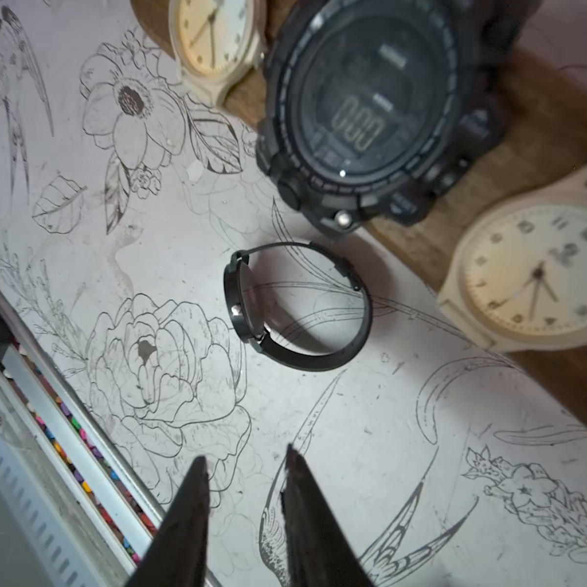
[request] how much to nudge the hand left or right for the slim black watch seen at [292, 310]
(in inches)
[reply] Right by 1.0 in
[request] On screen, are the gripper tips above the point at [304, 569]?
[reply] Yes
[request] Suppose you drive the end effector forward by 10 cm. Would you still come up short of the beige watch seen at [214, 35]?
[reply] No
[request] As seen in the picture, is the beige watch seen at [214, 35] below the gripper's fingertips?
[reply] No
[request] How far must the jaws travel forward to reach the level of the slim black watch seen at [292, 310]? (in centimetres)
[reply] 9.6 cm
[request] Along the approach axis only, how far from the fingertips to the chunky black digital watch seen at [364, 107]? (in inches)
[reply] 0.8 in
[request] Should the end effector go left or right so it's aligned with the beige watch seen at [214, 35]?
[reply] Left
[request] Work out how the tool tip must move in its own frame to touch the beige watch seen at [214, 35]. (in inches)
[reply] Left by 0.4 in, then up by 4.2 in, then forward by 2.1 in
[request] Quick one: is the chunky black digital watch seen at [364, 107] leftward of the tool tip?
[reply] No
